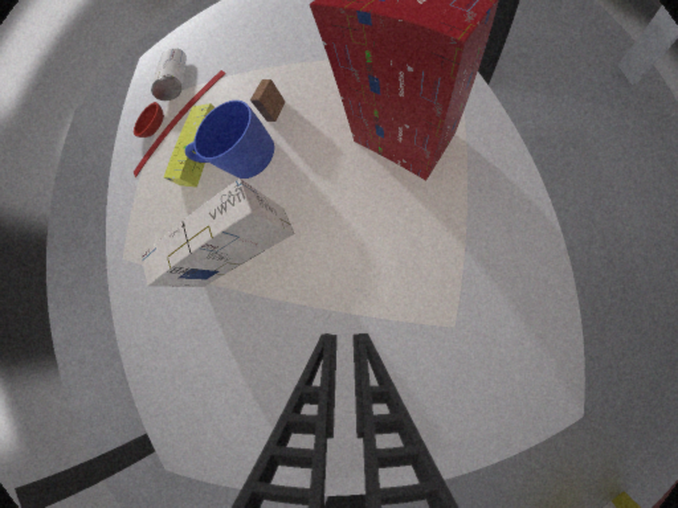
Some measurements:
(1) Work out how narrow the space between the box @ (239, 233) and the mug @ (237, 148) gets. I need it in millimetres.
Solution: Around 57 mm
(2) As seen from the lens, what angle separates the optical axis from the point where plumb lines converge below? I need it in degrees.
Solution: Around 13°
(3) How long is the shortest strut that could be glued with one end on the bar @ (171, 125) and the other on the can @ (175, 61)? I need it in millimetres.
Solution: Around 48 mm
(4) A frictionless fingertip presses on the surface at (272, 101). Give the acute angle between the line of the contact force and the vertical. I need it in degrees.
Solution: Around 90°
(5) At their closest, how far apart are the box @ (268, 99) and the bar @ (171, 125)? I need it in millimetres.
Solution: Around 163 mm
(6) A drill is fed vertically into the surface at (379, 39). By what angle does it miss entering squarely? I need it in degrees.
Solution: Around 90°
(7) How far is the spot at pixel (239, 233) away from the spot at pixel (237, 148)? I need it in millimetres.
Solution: Around 97 mm
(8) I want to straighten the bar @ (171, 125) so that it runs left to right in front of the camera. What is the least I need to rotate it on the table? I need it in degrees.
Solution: Around 43°
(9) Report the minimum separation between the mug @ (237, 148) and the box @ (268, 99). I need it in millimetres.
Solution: Around 15 mm
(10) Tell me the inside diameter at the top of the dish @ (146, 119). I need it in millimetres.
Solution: Around 69 mm
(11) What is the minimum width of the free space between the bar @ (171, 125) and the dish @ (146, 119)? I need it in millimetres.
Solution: Around 22 mm
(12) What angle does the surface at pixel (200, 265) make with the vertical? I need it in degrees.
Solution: Around 0°
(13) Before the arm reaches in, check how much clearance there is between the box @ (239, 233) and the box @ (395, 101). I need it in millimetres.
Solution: Around 115 mm
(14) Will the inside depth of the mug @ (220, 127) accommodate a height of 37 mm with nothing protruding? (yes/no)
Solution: Yes
